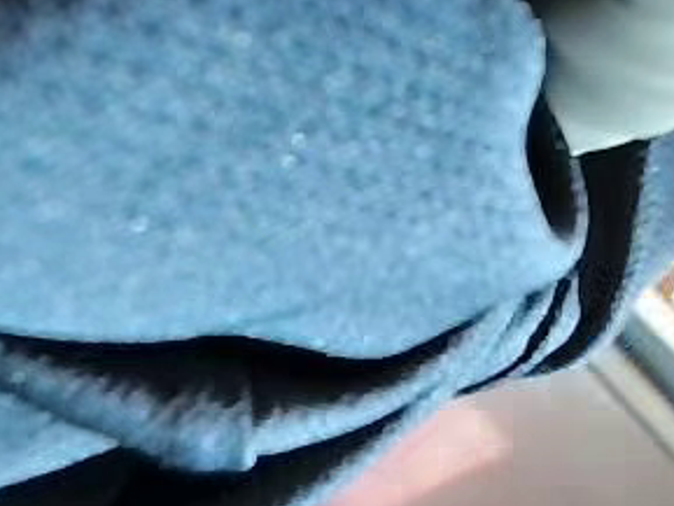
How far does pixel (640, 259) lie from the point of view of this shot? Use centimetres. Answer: 10.2 centimeters
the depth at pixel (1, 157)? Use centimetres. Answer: 5.1 centimeters
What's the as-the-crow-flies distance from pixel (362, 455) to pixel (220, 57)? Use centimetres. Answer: 4.5 centimeters
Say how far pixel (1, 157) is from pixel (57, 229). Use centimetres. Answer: 0.7 centimeters
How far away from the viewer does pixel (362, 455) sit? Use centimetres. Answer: 7.9 centimeters
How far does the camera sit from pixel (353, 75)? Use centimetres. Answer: 5.9 centimeters
